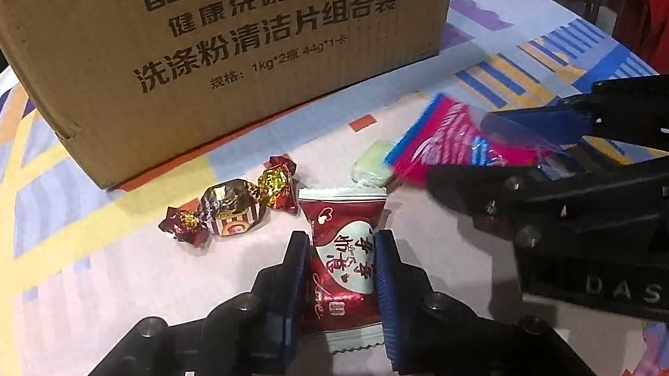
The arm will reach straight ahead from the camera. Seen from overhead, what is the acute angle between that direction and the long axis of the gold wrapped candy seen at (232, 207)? Approximately 62 deg.
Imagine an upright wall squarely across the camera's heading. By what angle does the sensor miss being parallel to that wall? Approximately 56 deg.
